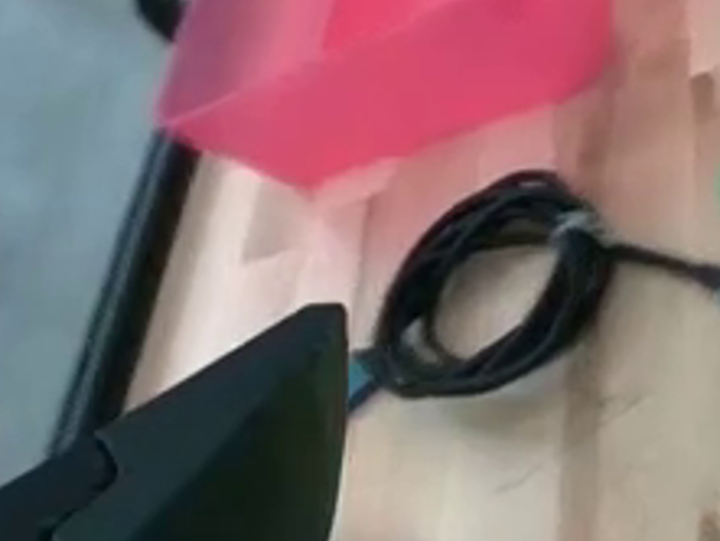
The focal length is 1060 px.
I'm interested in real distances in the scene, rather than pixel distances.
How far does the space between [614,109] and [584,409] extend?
11.0cm

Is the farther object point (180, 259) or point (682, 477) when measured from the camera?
point (180, 259)

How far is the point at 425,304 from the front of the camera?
368 mm

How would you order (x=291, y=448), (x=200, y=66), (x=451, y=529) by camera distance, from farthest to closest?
(x=200, y=66) > (x=451, y=529) > (x=291, y=448)

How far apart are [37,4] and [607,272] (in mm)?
3436

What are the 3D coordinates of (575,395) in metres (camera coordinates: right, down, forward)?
(0.065, 0.037, 0.315)

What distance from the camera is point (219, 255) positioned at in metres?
0.488

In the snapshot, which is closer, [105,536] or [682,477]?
[105,536]

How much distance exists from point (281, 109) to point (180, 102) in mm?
61

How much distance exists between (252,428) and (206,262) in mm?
418

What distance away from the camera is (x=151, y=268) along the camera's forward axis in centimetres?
50.8

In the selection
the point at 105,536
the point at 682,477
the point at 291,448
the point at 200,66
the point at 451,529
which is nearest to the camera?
the point at 105,536

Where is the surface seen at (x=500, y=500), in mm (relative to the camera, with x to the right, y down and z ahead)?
(43, 68, 318)

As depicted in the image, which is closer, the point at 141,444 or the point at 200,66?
the point at 141,444

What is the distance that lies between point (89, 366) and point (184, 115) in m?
0.122

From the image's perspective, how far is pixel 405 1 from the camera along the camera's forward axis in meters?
0.479

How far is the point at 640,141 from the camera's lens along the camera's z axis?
0.341 metres

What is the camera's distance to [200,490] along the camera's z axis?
0.072m

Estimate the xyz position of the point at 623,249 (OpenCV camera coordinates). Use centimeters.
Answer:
(8.2, -0.6, 32.2)

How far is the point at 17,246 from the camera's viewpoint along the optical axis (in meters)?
2.734

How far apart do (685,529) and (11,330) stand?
2.439 meters

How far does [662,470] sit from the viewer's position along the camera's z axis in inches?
11.16

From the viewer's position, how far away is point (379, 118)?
0.404 meters
